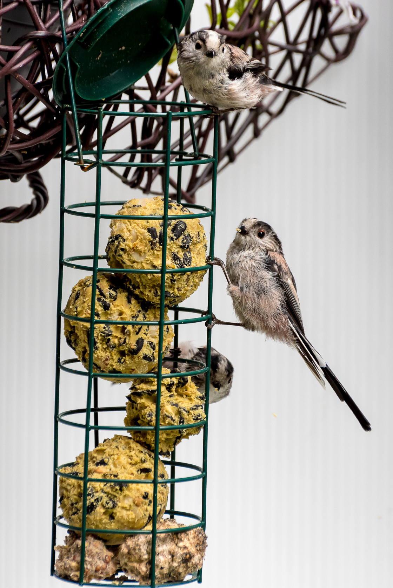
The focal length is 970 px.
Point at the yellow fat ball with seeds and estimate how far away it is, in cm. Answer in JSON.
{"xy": [113, 493], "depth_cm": 57.1}
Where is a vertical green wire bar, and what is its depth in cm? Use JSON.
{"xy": [93, 321], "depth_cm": 56.5}
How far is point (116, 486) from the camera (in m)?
0.572
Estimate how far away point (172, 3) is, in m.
0.592
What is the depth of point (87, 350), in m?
0.583
